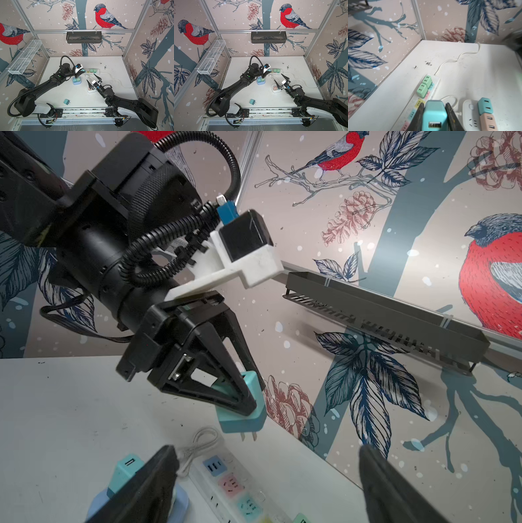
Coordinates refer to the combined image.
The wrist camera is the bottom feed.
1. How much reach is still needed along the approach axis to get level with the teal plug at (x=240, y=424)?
7.9 centimetres
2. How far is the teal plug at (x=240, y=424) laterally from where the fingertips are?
left: 2.3 centimetres
